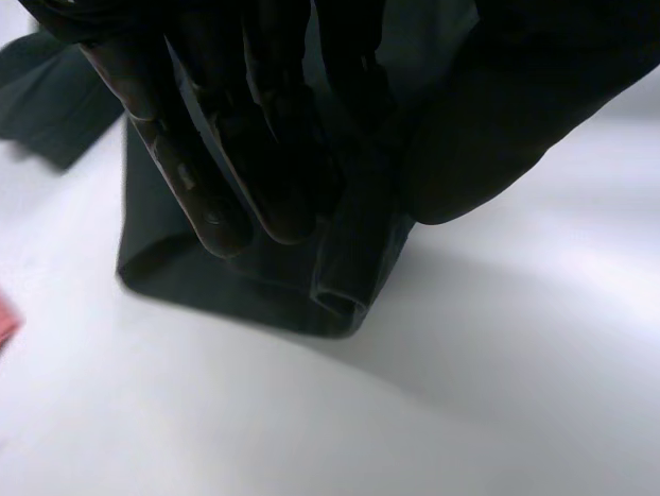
At what distance from the camera does the spot at pixel [79, 457] appear? Give it in cm. Number only.
21.9

In this picture, how far from the camera is the spot at pixel [346, 392]? Give it in cm. Number only.
19.3

How far is the spot at pixel [57, 312] located from the spot at pixel [79, 457]? Give it in cm. Number only.
10.1

How far does the spot at pixel [492, 391] sit from the spot at pixel [105, 480]? Give it in cm. Number only.
19.4

Give me the depth of the spot at pixel [57, 312]. Give it in cm. Number only.
27.6

Is the camera more than 40 cm away from the spot at pixel [105, 480]? (yes/no)
no

From the camera's point of view, how much farther is the spot at pixel [13, 268] than the spot at pixel [59, 338]? Give it in cm. Number only.
5.4

